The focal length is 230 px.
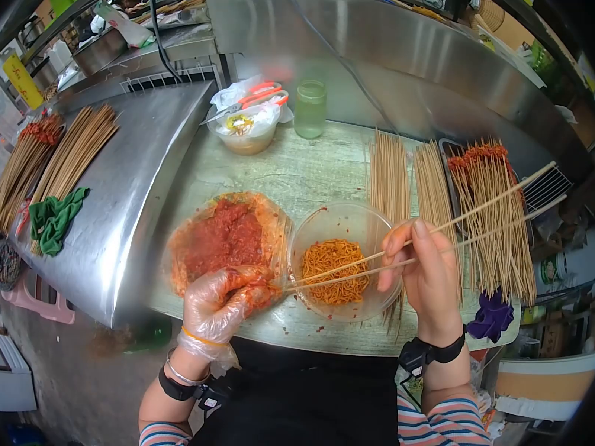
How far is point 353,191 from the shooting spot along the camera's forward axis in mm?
485

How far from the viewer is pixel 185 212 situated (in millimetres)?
452

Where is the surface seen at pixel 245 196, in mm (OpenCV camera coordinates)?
(-92, -46, 395)

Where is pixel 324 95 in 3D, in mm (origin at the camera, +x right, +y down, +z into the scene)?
(62, -275, 433)

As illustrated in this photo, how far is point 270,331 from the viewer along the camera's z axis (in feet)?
1.224

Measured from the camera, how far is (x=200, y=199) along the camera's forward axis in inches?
18.32

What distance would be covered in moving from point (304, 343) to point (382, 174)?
1.293ft

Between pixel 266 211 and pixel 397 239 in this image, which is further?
pixel 266 211

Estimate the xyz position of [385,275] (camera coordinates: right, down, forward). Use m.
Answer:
(0.088, 0.052, 0.211)

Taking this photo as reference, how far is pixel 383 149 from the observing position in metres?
0.520

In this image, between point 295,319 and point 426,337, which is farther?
point 295,319

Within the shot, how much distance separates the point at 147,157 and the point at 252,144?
230mm

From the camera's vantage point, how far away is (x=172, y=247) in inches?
13.82

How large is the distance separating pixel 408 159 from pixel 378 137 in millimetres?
98

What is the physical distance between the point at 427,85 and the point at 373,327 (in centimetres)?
60.3

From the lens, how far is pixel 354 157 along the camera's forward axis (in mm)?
521

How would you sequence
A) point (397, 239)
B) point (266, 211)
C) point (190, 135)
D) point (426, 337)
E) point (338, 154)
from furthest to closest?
point (338, 154) > point (190, 135) > point (266, 211) > point (426, 337) > point (397, 239)

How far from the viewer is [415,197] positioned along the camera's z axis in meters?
0.484

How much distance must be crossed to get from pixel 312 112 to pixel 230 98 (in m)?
0.188

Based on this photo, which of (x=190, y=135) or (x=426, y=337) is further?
(x=190, y=135)

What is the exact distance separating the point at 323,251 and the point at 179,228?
25.7cm

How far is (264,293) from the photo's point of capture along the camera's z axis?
241 mm

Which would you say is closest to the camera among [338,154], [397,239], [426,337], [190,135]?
[397,239]
